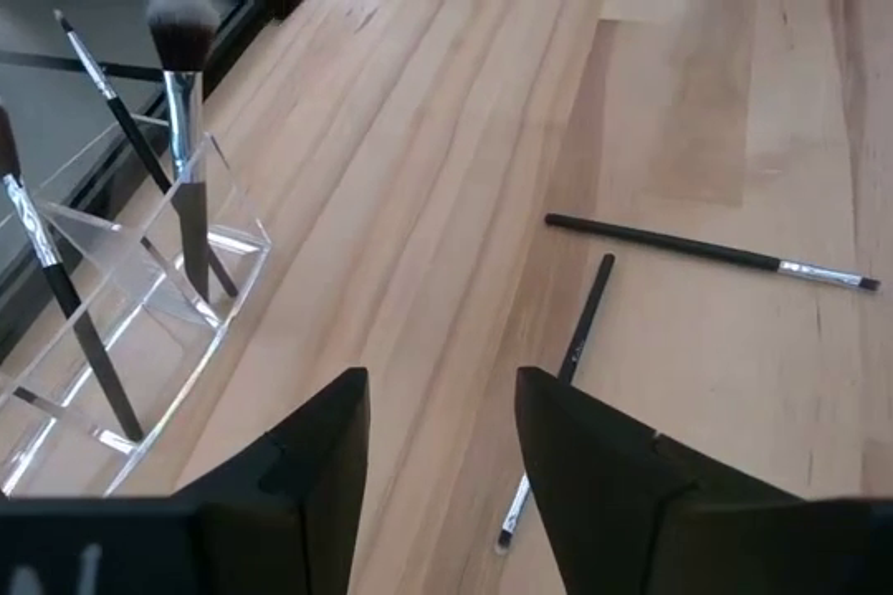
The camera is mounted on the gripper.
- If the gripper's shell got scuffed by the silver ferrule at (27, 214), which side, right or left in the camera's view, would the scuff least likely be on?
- Right.
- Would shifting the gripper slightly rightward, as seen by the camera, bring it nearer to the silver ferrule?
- No.
